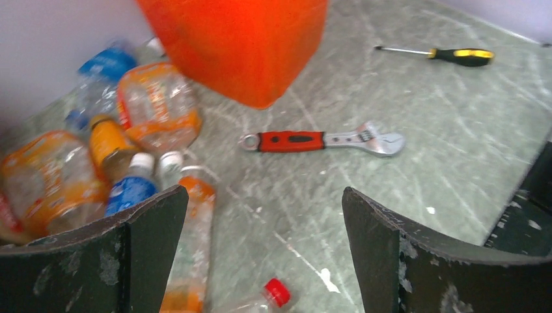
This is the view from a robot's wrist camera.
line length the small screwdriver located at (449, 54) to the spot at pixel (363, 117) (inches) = 8
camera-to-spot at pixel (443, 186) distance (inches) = 16
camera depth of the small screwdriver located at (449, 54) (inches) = 20
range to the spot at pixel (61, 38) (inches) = 19
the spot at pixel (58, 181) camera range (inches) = 15
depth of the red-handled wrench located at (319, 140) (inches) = 17
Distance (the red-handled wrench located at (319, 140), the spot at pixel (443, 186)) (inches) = 8
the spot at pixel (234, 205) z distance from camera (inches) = 16
